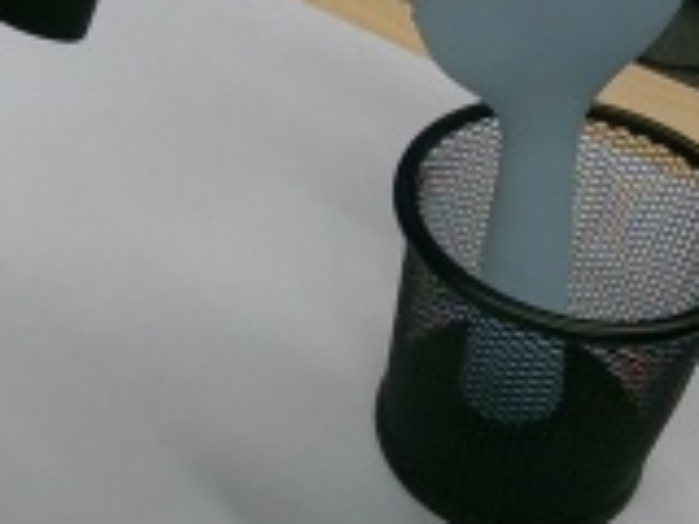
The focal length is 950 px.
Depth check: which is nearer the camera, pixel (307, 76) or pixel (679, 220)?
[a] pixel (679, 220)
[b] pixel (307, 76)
a
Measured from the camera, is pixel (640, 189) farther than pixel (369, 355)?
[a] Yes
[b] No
b
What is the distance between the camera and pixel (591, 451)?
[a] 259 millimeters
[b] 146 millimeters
a
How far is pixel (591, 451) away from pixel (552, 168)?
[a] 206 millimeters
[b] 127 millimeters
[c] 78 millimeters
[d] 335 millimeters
c
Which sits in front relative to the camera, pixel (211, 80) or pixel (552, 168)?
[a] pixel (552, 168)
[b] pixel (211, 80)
a
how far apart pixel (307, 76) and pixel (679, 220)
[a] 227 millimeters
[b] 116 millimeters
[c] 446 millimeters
a
